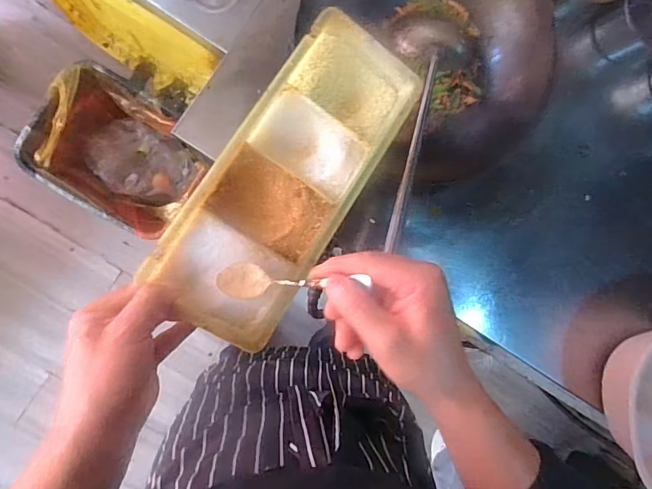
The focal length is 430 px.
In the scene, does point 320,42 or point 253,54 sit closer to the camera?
point 320,42

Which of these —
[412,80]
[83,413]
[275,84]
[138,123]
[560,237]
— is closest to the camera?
[83,413]

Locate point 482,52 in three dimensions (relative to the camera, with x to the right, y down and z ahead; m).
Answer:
(0.235, -0.289, 0.633)

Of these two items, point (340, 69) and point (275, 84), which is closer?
point (275, 84)

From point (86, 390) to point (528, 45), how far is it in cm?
66.2

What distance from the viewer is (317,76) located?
17.08 inches

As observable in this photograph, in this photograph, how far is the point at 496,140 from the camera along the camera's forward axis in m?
0.637

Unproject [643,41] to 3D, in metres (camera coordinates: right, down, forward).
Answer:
(0.514, -0.330, 0.677)

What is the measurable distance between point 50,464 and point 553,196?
701 millimetres

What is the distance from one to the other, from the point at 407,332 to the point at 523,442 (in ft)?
0.478

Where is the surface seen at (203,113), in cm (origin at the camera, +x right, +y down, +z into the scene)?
(-17.1, -18.6, 61.2)

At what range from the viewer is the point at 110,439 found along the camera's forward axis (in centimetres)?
31.8

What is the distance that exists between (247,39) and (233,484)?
56.0 centimetres

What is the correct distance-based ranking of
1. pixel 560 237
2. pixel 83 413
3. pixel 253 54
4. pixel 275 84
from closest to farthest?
pixel 83 413, pixel 275 84, pixel 253 54, pixel 560 237

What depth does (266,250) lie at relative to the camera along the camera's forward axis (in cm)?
40.3

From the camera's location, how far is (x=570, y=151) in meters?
0.680

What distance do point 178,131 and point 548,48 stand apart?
20.71 inches

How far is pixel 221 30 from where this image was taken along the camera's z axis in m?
0.629

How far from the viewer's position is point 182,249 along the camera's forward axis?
1.246 ft

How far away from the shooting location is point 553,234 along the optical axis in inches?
26.99

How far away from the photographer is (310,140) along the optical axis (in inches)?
17.08

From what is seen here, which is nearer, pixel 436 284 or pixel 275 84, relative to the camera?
pixel 436 284

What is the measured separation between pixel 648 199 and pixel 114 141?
3.571 ft
